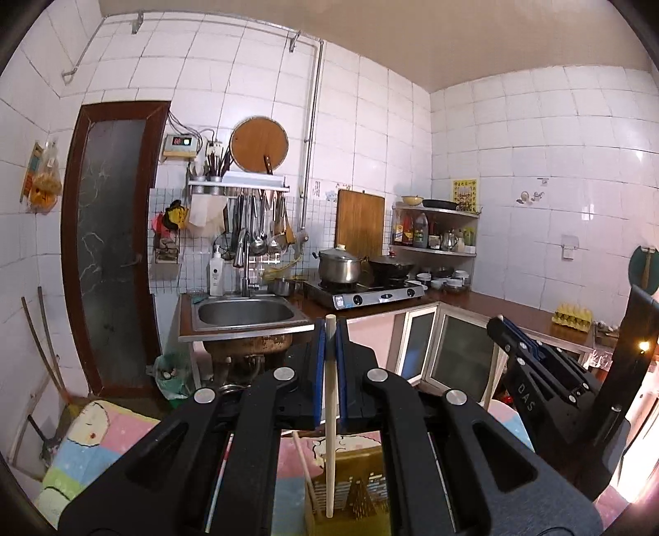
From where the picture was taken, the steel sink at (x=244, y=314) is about 113.1 centimetres away.
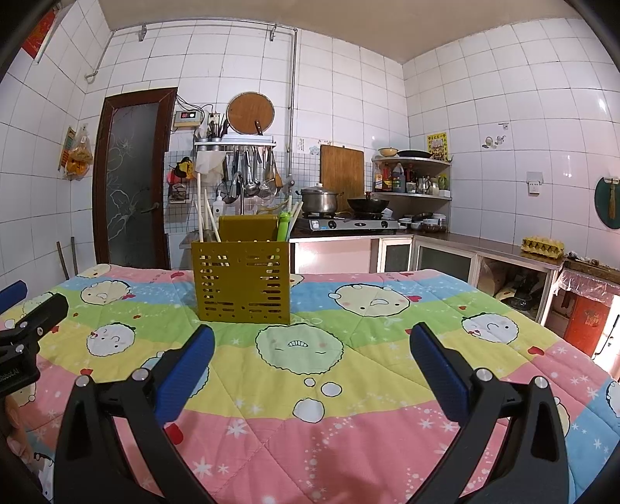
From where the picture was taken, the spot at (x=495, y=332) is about 26.1 centimetres away.
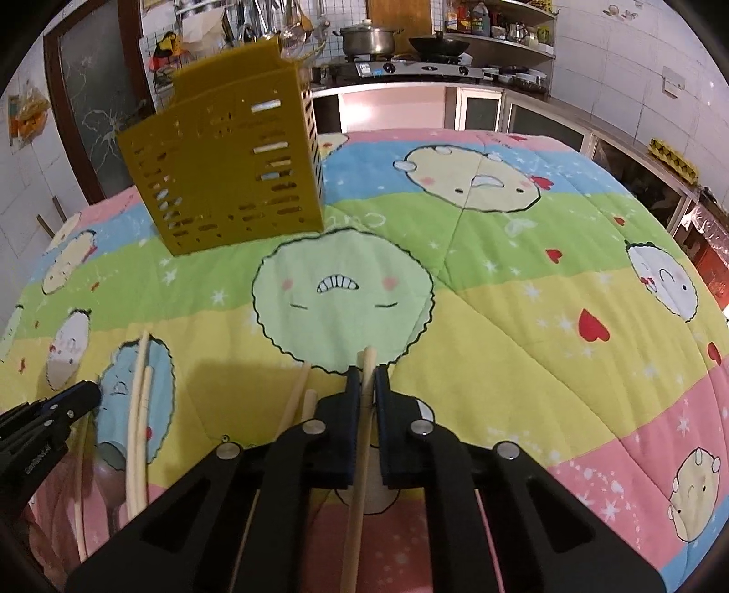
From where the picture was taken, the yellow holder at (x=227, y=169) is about 16.8 centimetres away.
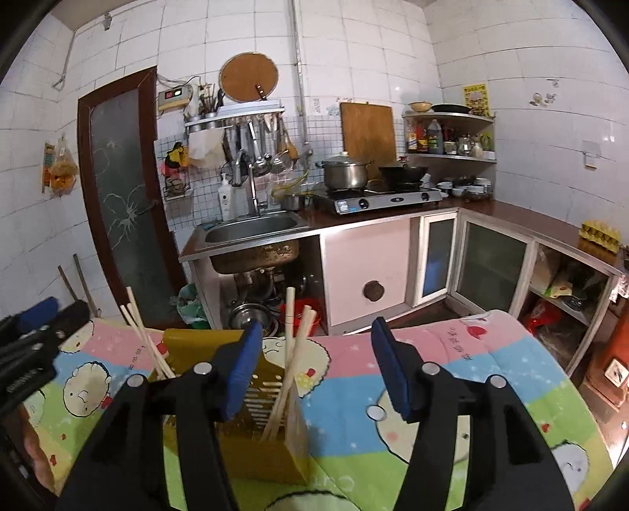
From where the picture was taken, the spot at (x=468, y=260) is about 131.0 centimetres away.
